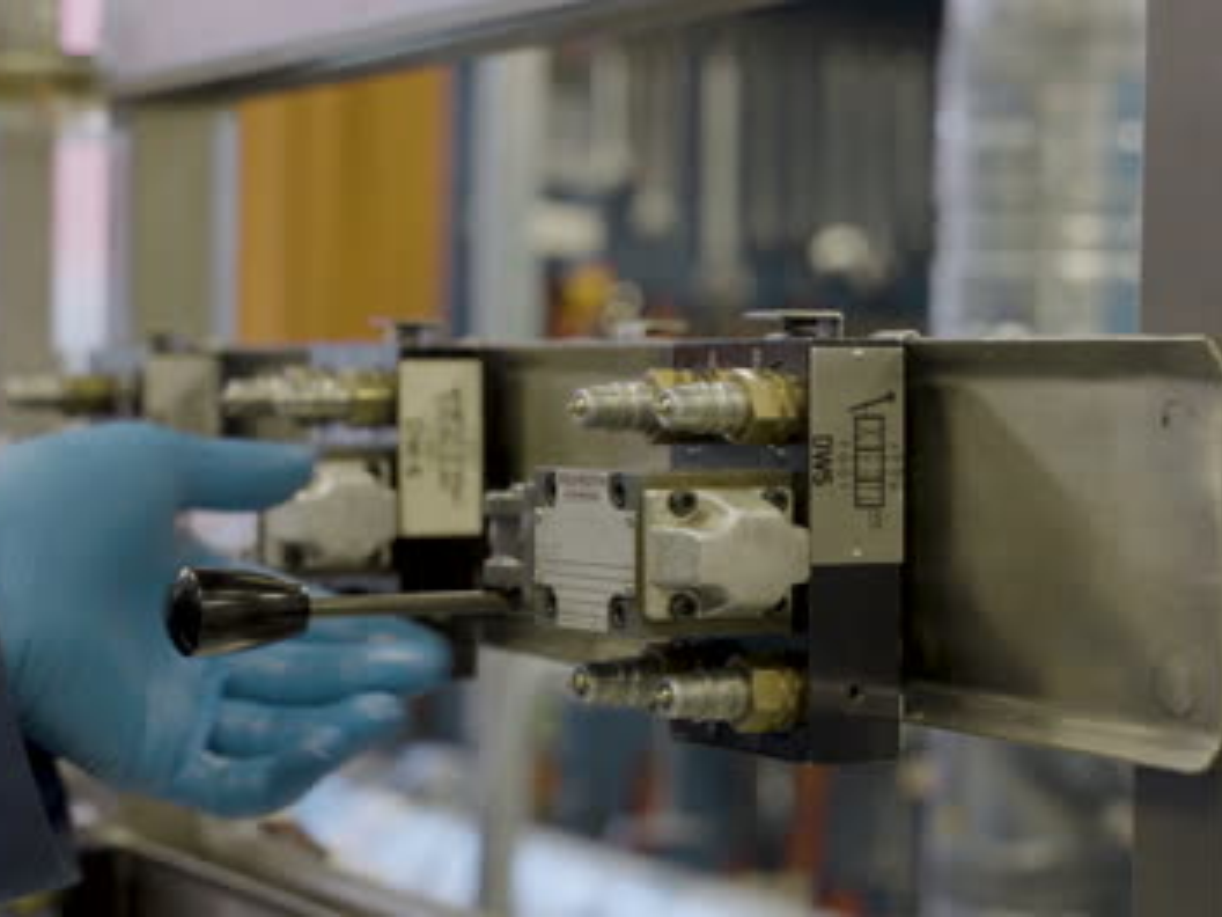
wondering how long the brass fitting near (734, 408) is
38 millimetres.
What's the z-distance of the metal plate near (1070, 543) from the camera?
733 millimetres.
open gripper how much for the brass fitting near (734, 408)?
18 millimetres.
